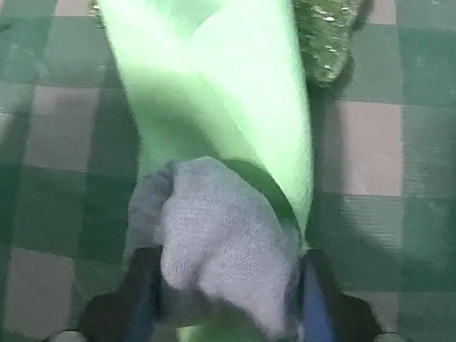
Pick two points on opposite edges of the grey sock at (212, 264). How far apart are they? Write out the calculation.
Actual size ≈ 4.7 cm
Endpoints: (209, 323), (219, 160)
Apparent size = √((219 − 209)² + (323 − 160)²) = 163 px
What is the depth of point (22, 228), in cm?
16.4
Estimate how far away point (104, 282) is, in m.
0.16
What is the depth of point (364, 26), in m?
0.16
